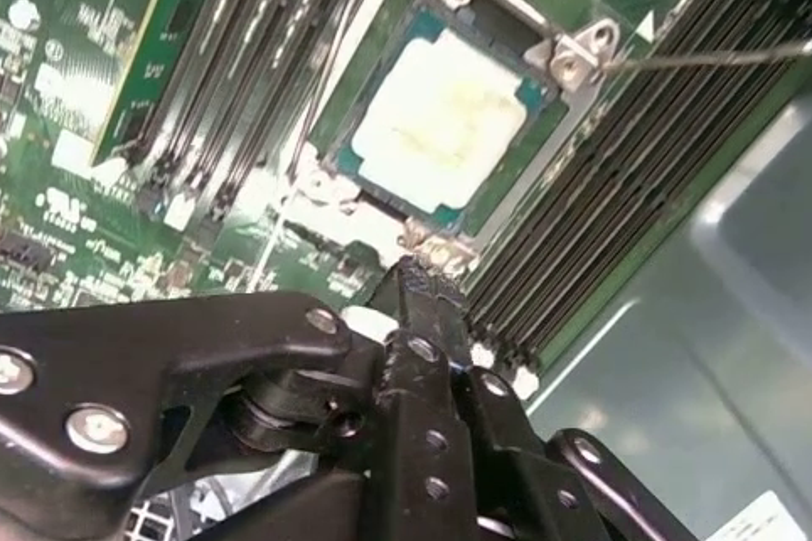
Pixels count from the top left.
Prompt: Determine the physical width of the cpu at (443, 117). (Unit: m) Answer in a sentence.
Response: The cpu at (443, 117) measures 0.044 m across.

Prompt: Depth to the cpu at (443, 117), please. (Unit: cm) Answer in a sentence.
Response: The camera is separated from the cpu at (443, 117) by 20.2 cm.

